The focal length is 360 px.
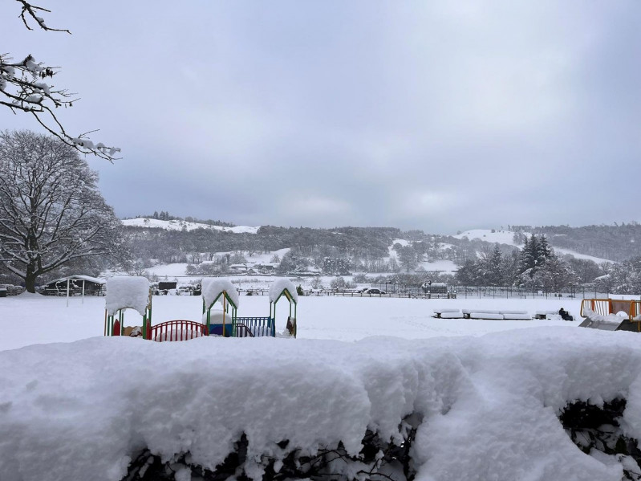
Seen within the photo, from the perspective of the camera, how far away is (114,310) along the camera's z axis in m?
10.5

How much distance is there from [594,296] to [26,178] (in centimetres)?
5996

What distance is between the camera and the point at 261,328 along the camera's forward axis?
48.7 feet

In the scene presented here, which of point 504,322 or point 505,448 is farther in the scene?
point 504,322

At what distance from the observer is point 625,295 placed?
52.6m

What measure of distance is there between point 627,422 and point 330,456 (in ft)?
6.33

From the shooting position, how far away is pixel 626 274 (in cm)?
6661

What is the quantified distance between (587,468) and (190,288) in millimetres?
55675

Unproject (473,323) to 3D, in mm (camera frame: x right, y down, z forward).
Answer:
(9810, 5301, 23234)

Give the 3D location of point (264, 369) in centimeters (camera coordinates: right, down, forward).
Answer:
(-28, 64, 179)

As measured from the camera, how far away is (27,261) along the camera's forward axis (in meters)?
31.4

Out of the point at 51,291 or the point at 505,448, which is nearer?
the point at 505,448

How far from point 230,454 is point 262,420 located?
0.76ft

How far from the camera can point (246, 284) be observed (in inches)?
2995

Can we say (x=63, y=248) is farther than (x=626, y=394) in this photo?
Yes

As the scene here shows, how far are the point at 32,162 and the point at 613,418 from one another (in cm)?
3977

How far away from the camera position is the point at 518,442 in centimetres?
198

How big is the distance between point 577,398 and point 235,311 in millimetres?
12125

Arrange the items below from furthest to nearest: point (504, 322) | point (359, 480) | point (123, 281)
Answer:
point (504, 322) > point (123, 281) > point (359, 480)

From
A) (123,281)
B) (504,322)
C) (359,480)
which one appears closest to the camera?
(359,480)

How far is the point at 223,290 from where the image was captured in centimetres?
1268

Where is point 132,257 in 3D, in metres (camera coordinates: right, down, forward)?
(-18.67, 1.70, 36.18)

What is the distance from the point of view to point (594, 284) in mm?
66552
